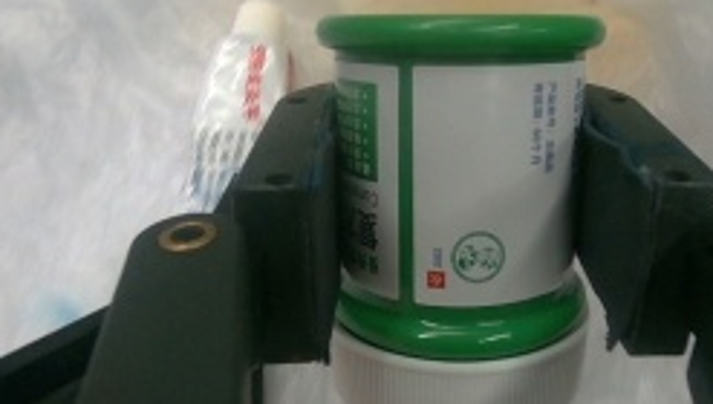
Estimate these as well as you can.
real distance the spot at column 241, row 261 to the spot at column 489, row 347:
3.8 centimetres
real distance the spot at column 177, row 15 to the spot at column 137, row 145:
4.2 centimetres
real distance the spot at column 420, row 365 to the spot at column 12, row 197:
11.3 centimetres
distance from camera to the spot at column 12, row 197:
15.5 centimetres
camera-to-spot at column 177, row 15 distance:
17.9 centimetres
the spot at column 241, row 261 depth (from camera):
7.5 centimetres
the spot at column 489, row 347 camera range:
9.0 centimetres
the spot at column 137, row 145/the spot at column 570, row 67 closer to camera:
The spot at column 570, row 67
